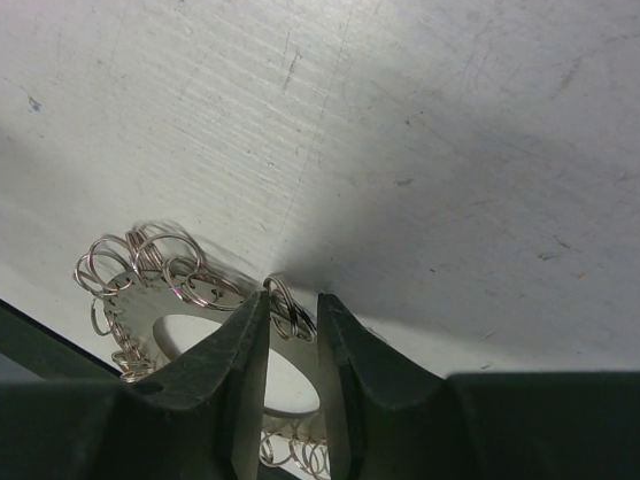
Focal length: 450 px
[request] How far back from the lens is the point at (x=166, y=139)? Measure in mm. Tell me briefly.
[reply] The camera depth at the point at (x=166, y=139) is 129 mm.
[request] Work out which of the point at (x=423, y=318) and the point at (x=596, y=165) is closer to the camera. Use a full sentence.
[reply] Looking at the point at (x=423, y=318) and the point at (x=596, y=165), the camera sits closer to the point at (x=596, y=165).
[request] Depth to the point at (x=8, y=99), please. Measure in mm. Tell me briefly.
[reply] The camera depth at the point at (x=8, y=99) is 146 mm.
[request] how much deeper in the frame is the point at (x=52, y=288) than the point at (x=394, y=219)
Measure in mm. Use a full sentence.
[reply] The point at (x=52, y=288) sits deeper in the scene than the point at (x=394, y=219), by 136 mm.
